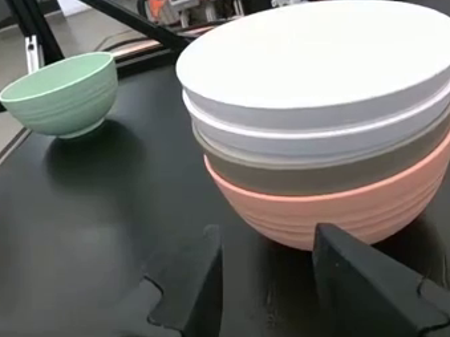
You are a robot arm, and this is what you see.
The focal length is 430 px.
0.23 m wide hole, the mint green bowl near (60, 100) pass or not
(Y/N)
Y

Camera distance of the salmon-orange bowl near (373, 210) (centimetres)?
Approximately 20.4 cm

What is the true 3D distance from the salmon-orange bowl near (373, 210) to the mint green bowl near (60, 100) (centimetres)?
Approximately 39.9 cm

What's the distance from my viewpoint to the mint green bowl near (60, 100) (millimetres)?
Approximately 491 mm

